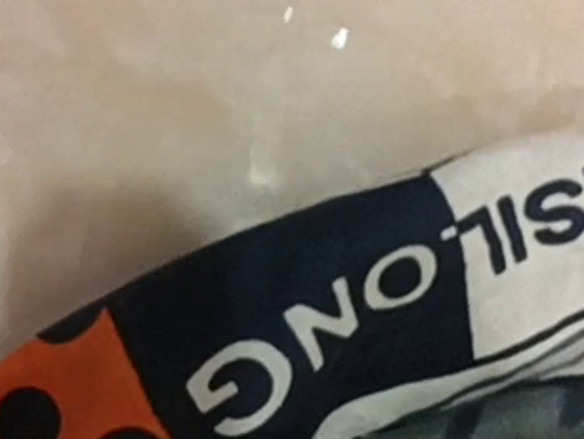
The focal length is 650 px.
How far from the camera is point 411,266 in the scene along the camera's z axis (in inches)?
3.81

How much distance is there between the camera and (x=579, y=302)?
10.5 centimetres

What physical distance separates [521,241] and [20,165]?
9.0 centimetres

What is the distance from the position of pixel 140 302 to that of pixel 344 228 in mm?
32

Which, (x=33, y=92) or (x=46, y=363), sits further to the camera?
(x=33, y=92)

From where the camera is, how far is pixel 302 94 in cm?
12.3

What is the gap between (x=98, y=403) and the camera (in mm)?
83

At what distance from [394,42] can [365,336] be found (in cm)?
6.4

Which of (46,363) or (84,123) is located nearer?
(46,363)

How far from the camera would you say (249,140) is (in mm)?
121

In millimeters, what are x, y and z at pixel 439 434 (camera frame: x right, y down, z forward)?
(24, 35, 101)

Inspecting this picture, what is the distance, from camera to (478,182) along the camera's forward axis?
0.336ft

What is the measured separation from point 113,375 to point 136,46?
0.212ft

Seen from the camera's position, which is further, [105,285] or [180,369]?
[105,285]

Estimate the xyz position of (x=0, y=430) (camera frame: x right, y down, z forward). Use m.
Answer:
(-0.041, 0.029, 0.081)

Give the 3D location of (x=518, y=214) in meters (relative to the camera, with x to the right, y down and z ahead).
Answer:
(0.037, -0.001, 0.102)

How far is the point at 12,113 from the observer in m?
0.114

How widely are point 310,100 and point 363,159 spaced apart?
0.015m

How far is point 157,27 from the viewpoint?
0.121 m

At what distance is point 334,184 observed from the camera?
0.122 meters
